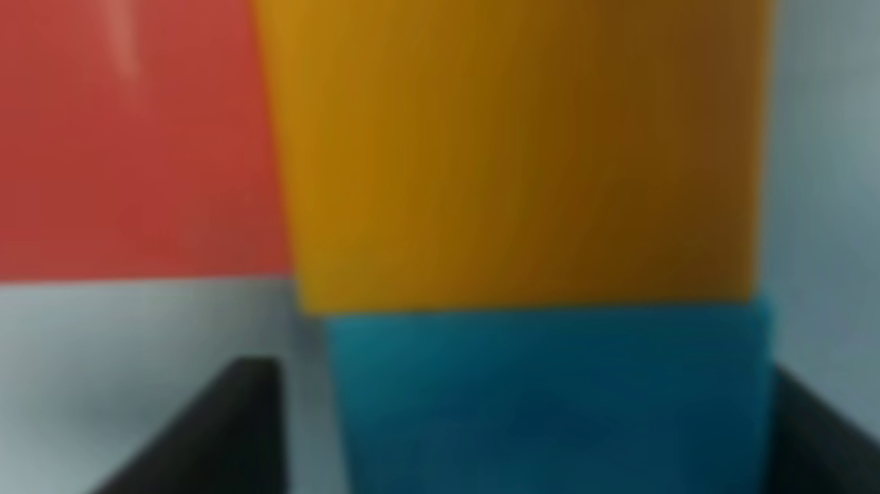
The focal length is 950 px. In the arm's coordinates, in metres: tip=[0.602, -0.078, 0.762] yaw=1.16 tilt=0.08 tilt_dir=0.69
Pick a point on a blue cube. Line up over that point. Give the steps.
Blue cube: pixel (550, 414)
Where the gripper would land: (480, 404)
Error right in the picture ≈ 0.004 m
Error up in the picture ≈ 0.014 m
Picture right, in the arm's axes = (cos(yaw), sin(yaw)) = (cos(1.16), sin(1.16)) = (0.399, 0.917)
Picture up, in the arm's axes = (-sin(yaw), cos(yaw)) = (-0.917, 0.399)
Move = error right × picture right + error up × picture up = 0.004 × (0.399, 0.917) + 0.014 × (-0.917, 0.399) = (-0.011, 0.009) m
Goal = tip + move = (0.602, -0.078) + (-0.011, 0.009) = (0.591, -0.069) m
Distance to move = √((-0.011)² + 0.009²) = 0.014 m
Lined up before the move (within 0.02 m)? 0.014 < 0.02, so yes
